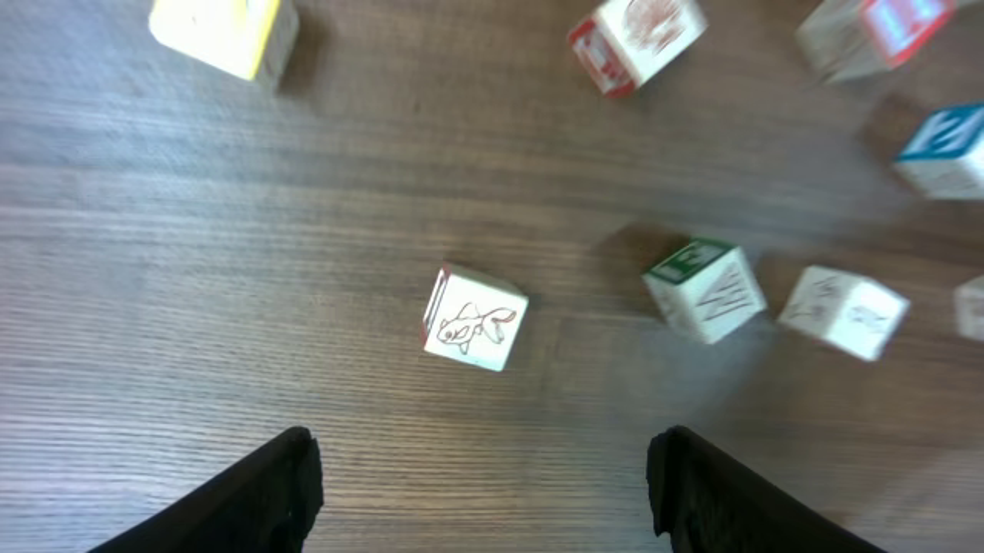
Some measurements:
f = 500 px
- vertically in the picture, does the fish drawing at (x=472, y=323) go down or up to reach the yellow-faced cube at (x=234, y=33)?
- Up
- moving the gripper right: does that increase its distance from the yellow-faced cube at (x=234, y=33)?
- Yes
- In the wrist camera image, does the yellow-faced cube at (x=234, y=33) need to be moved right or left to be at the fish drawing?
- Right
